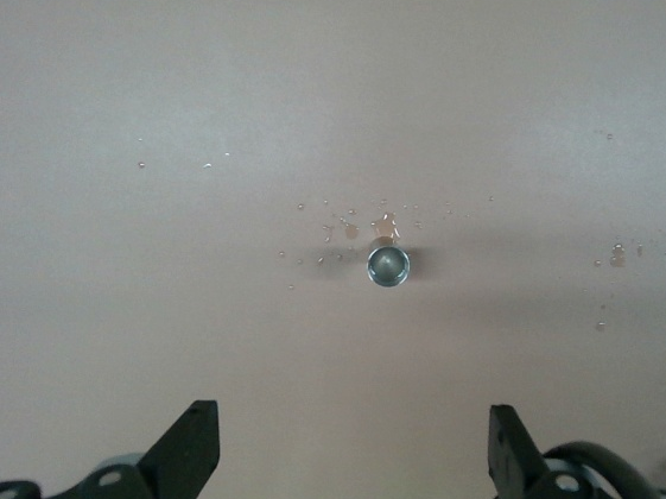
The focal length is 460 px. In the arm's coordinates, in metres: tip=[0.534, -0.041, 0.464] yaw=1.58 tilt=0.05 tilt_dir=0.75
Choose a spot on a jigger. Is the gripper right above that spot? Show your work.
Jigger: at (388, 265)
Going straight down, the gripper lands at: (365, 256)
Error right in the image ≈ 0.028 m
Error up in the image ≈ 0.004 m
Image right, in the arm's axes = (cos(yaw), sin(yaw)) = (cos(1.58), sin(1.58)) = (-0.009, 1.000)
Image up, in the arm's axes = (-sin(yaw), cos(yaw)) = (-1.000, -0.009)
Move = error right × image right + error up × image up = 0.028 × (-0.009, 1.000) + 0.004 × (-1.000, -0.009) = (-0.004, 0.028) m
Goal = tip + move = (0.534, -0.041) + (-0.004, 0.028) = (0.530, -0.013) m
Length of the move = √((-0.004)² + 0.028²) = 0.028 m
Lined up (within 0.02 m)? 0.028 ≥ 0.02, so no
